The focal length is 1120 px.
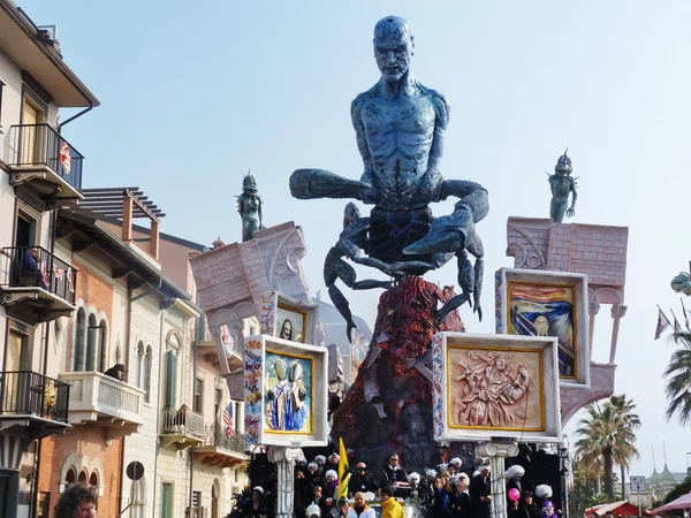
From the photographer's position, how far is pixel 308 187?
20.5m

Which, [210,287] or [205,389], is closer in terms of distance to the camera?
[210,287]

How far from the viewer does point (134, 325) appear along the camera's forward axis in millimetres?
33594

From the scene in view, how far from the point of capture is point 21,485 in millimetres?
25453

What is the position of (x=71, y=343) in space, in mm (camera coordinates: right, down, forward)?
(-7083, 2192, 29062)

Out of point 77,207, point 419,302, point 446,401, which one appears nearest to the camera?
point 446,401

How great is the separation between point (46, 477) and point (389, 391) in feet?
36.3

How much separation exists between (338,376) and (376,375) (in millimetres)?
2656

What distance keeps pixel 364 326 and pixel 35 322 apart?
20803 millimetres

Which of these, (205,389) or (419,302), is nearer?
(419,302)

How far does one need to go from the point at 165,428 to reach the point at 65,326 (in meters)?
8.39

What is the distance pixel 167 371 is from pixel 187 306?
8.50ft

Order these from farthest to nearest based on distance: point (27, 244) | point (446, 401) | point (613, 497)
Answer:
point (613, 497), point (27, 244), point (446, 401)

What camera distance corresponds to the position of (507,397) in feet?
45.9

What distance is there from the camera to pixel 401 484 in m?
17.3

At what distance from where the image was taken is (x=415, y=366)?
1975 cm

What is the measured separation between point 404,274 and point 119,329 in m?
14.4

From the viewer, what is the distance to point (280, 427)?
1534 centimetres

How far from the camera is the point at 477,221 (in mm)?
19875

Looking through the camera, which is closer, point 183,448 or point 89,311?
point 89,311

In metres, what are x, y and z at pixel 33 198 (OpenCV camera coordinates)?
(-7.39, -1.43, 26.62)

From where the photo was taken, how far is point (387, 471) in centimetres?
1858

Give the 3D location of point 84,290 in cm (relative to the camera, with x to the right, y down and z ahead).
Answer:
(-695, 84, 2992)
